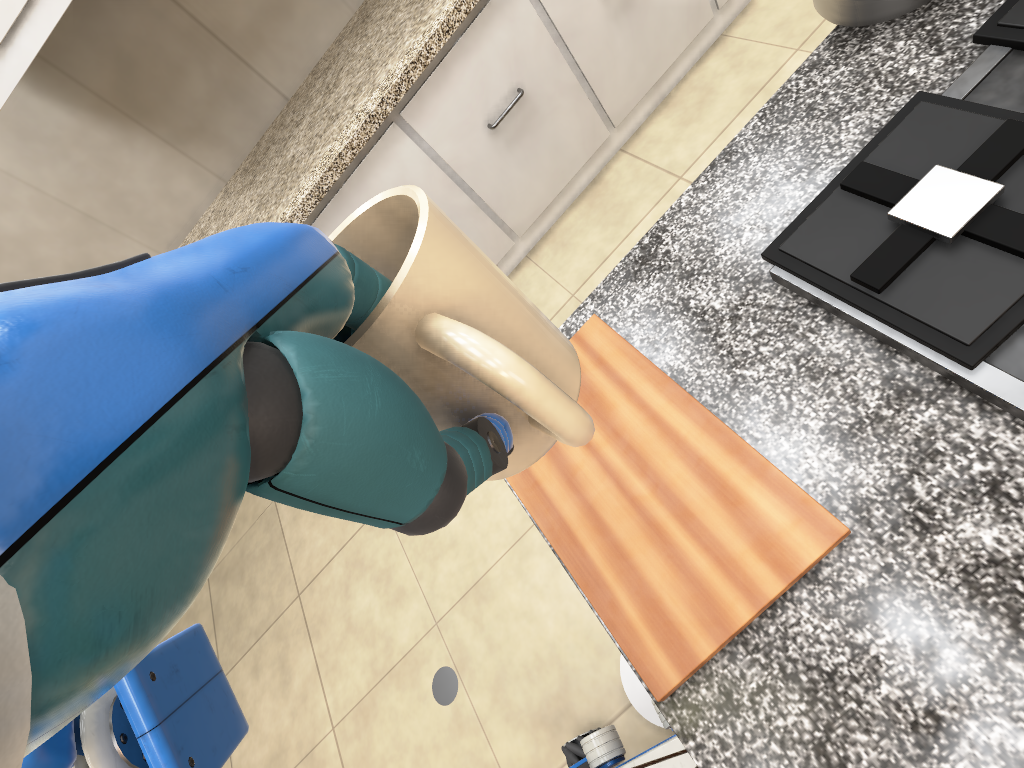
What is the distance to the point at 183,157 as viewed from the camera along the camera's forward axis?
2241 mm

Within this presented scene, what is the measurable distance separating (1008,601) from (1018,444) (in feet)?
0.467

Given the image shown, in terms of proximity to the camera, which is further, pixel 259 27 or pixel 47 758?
pixel 259 27

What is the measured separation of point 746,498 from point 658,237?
425 millimetres

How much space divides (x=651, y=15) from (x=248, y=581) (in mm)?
3071

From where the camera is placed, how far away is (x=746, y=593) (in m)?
0.563

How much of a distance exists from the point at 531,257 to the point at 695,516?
1895mm

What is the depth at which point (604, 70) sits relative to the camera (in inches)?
80.53

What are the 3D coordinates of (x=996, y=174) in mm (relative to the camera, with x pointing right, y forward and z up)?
(499, 551, 216)

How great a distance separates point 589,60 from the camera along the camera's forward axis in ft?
6.539

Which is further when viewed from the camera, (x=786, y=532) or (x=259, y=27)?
(x=259, y=27)

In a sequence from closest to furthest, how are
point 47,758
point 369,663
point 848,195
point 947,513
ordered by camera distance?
point 47,758 < point 947,513 < point 848,195 < point 369,663

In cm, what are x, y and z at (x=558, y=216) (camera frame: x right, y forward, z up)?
(20.5, 235.8, 73.7)

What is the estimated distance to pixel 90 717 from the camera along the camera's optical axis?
0.359 m

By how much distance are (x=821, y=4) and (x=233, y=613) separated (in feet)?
10.198

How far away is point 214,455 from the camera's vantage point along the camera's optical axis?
6.6cm

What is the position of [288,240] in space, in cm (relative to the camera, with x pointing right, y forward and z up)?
(-4.5, 10.8, 2.9)

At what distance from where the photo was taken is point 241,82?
2188mm

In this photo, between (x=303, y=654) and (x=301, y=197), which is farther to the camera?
(x=303, y=654)

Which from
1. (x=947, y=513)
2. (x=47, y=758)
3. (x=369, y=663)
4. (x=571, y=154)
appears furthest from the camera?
(x=571, y=154)

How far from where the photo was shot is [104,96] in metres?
2.013

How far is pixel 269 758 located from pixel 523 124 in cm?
268.1

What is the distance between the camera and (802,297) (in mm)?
665
